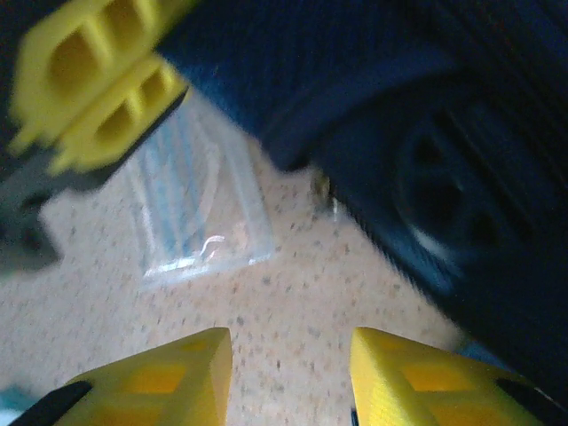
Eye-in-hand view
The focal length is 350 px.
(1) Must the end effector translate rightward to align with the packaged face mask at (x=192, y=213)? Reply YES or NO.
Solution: NO
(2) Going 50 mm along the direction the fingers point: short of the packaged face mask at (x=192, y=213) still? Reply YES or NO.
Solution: YES
